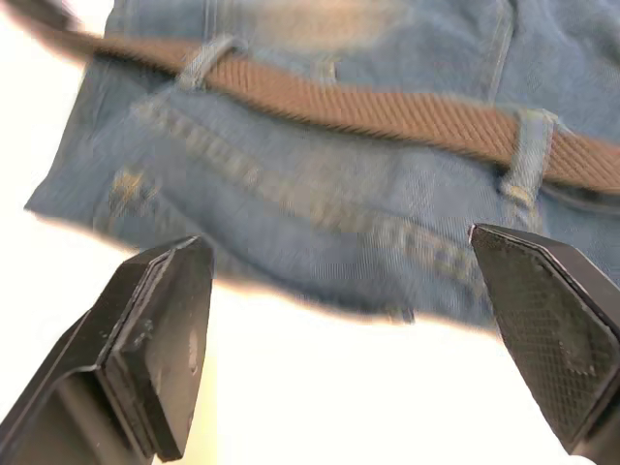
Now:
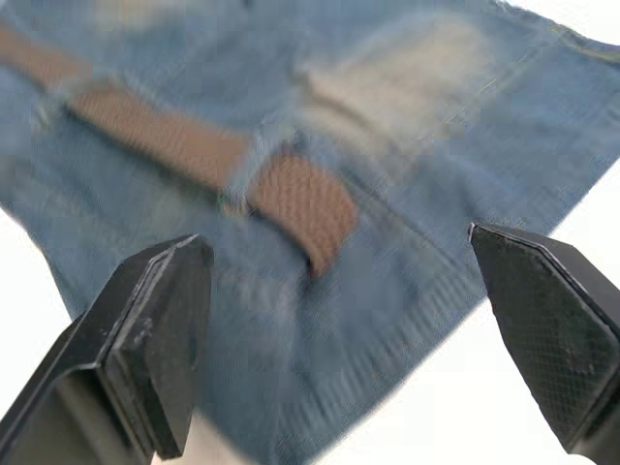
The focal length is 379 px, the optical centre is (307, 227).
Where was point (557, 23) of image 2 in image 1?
out of view
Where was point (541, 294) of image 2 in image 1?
on the gripper
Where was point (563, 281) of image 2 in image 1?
on the gripper
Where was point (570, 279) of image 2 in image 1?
on the gripper
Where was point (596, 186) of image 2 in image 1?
out of view
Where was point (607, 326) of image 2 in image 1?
on the gripper
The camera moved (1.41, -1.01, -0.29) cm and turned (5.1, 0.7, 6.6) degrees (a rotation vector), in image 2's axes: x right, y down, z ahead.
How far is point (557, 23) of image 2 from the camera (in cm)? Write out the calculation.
In image 1: out of view, so can't triangulate
Depth ≈ 32.6 cm
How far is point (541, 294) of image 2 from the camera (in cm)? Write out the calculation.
In image 1: it moves with the camera, so can't triangulate
Depth ≈ 7.3 cm
